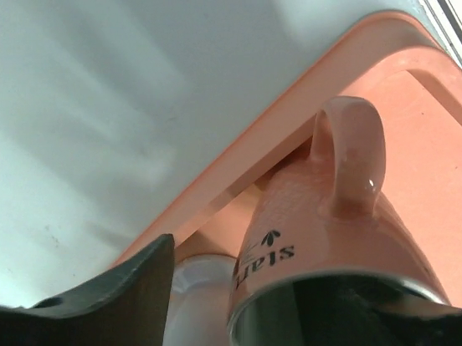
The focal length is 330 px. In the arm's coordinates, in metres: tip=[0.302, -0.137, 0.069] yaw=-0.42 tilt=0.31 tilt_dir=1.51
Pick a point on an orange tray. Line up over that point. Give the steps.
Orange tray: pixel (238, 168)
Where the gripper would land: (240, 189)
Error right in the image: about 0.001 m
Error up in the image: about 0.022 m
Image right, in the arm's axes = (cos(yaw), sin(yaw)) = (cos(-0.42), sin(-0.42)) = (0.913, -0.408)
Image up, in the arm's axes = (-sin(yaw), cos(yaw)) = (0.408, 0.913)
Move = error right * image right + error up * image up = 0.001 * (0.913, -0.408) + 0.022 * (0.408, 0.913) = (0.010, 0.020) m
Target = tip + move = (0.302, -0.137) + (0.010, 0.020) = (0.312, -0.117) m
Length of the move = sqrt(0.010^2 + 0.020^2) = 0.022 m
Lined up before the move (within 0.02 m)? 0.022 >= 0.02, so no
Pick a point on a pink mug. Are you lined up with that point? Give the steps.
Pink mug: pixel (331, 226)
Where the gripper would land: (240, 189)
Error right in the image: about 0.034 m
Error up in the image: about 0.040 m, after correcting for the viewing angle (in raw pixels, the point is below the landing spot)
Image right, in the arm's axes = (cos(yaw), sin(yaw)) = (cos(-0.42), sin(-0.42)) = (0.913, -0.408)
Image up, in the arm's axes = (-sin(yaw), cos(yaw)) = (0.408, 0.913)
Move = error right * image right + error up * image up = 0.034 * (0.913, -0.408) + 0.040 * (0.408, 0.913) = (0.047, 0.023) m
Target = tip + move = (0.302, -0.137) + (0.047, 0.023) = (0.349, -0.114) m
Length of the move = sqrt(0.047^2 + 0.023^2) = 0.052 m
Lined up (within 0.02 m)? 0.052 >= 0.02, so no
